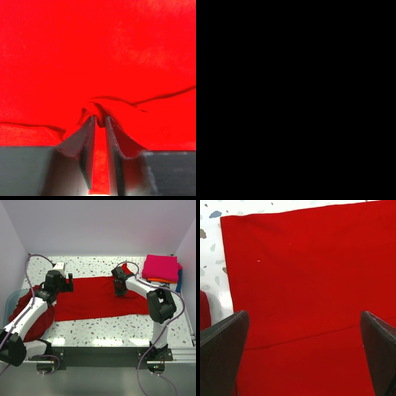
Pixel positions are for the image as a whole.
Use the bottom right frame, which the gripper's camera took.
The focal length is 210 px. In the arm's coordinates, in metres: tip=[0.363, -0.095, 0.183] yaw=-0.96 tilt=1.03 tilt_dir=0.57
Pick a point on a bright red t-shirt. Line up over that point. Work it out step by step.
Bright red t-shirt: at (344, 268)
Going straight down, the gripper lands at: (300, 317)
Offset right in the image ≈ 0.068 m
Offset up in the image ≈ 0.078 m
Image right, in the arm's axes = (cos(yaw), sin(yaw)) = (cos(-0.96), sin(-0.96)) = (0.574, -0.819)
Image up, in the arm's axes = (-sin(yaw), cos(yaw)) = (0.819, 0.574)
Move = offset right × image right + offset up × image up = 0.068 × (0.574, -0.819) + 0.078 × (0.819, 0.574) = (0.103, -0.011) m
Goal = tip + move = (0.363, -0.095) + (0.103, -0.011) = (0.466, -0.106) m
Length of the move = √(0.103² + (-0.011)²) = 0.104 m
Lined up already (within 0.02 m)? 0.104 ≥ 0.02, so no
